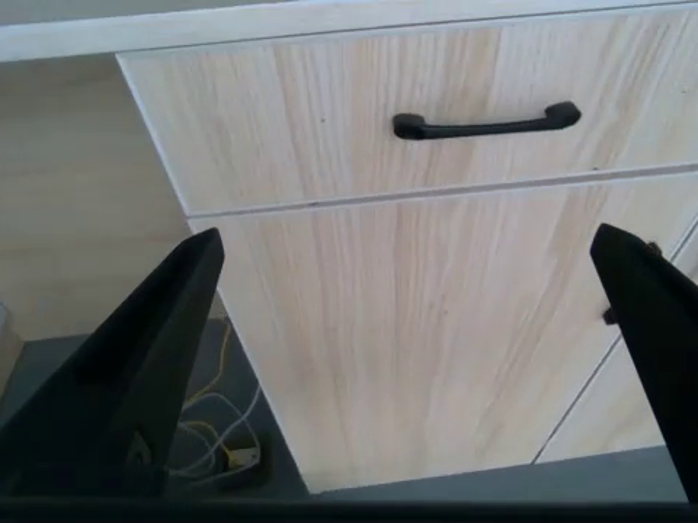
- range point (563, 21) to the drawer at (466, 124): 0.085 m
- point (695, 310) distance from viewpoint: 0.087 m
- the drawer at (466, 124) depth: 0.328 m
